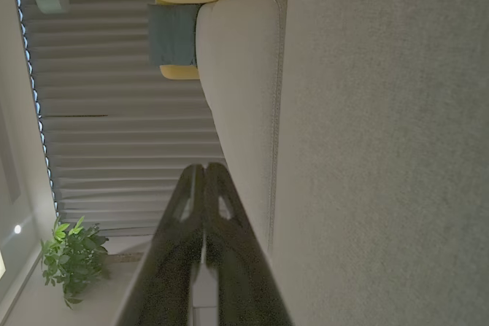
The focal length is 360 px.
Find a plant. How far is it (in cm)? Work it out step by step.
Position in the image: (73, 254)
Opposite edges: (52, 234), (95, 281)
Size in the image = √((95 − 52)² + (281 − 234)²) = 64 px
Physical size ≈ 62.2 cm
Distance from the camera = focal length × physical size ÷ size in the image = 360 × 62.2 ÷ 64 = 349.9 cm
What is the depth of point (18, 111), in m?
3.688
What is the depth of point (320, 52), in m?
0.275
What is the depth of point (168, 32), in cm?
275.8
